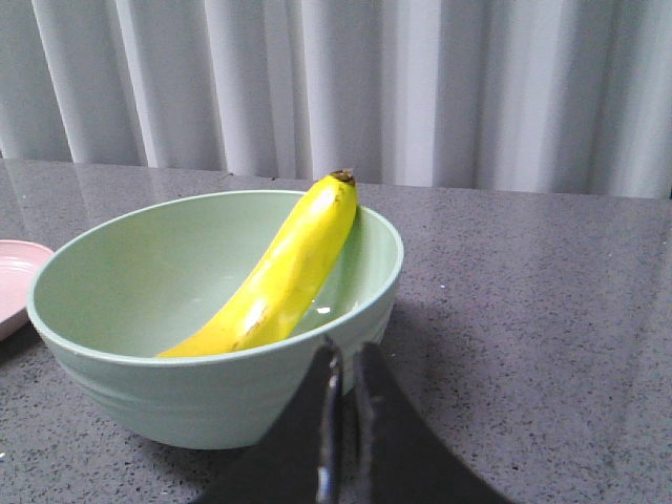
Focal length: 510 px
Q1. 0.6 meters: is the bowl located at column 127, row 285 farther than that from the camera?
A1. No

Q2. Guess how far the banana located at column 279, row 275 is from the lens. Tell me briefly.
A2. That's 0.313 meters.

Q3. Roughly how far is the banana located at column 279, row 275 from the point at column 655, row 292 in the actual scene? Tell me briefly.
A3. I get 0.305 meters.

